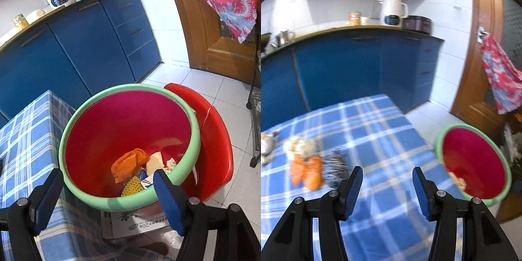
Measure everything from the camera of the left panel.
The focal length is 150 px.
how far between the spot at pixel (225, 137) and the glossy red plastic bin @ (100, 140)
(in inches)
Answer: 10.8 in
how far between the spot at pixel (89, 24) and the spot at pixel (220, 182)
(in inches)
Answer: 37.2 in
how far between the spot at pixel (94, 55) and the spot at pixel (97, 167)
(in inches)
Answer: 28.7 in
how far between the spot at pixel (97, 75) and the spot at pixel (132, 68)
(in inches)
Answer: 12.8 in
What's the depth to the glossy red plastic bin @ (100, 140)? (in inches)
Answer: 14.4 in
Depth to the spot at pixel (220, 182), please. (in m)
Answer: 0.213 m
